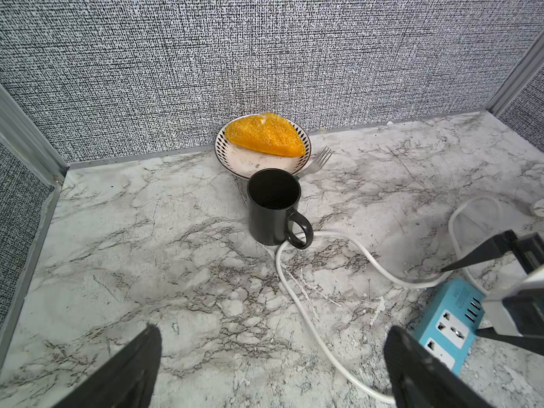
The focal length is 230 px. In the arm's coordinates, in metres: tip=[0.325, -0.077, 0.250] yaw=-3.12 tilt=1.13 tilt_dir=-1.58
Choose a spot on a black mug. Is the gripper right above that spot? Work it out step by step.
Black mug: at (272, 187)
Going straight down, the gripper lands at: (257, 377)
Offset right in the picture ≈ 0.020 m
Offset up in the picture ≈ 0.235 m
Picture right, in the arm's axes = (cos(yaw), sin(yaw)) = (cos(-3.12), sin(-3.12)) = (-1.000, -0.022)
Picture up, in the arm's axes = (-sin(yaw), cos(yaw)) = (0.022, -1.000)
Move = offset right × picture right + offset up × picture up = 0.020 × (-1.000, -0.022) + 0.235 × (0.022, -1.000) = (-0.015, -0.235) m
New position = tip + move = (0.325, -0.077) + (-0.015, -0.235) = (0.310, -0.312) m
Length of the move = √((-0.015)² + (-0.235)²) = 0.235 m
Lined up (within 0.02 m)? 0.235 ≥ 0.02, so no
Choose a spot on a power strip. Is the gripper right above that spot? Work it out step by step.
Power strip: at (445, 333)
Going straight down, the gripper lands at: (257, 377)
Offset right in the picture ≈ 0.239 m
Offset up in the picture ≈ 0.040 m
Picture right, in the arm's axes = (cos(yaw), sin(yaw)) = (cos(-3.12), sin(-3.12)) = (-1.000, -0.022)
Picture up, in the arm's axes = (-sin(yaw), cos(yaw)) = (0.022, -1.000)
Move = offset right × picture right + offset up × picture up = 0.239 × (-1.000, -0.022) + 0.040 × (0.022, -1.000) = (-0.238, -0.045) m
New position = tip + move = (0.325, -0.077) + (-0.238, -0.045) = (0.087, -0.122) m
Length of the move = √((-0.238)² + (-0.045)²) = 0.242 m
Lined up (within 0.02 m)? 0.242 ≥ 0.02, so no
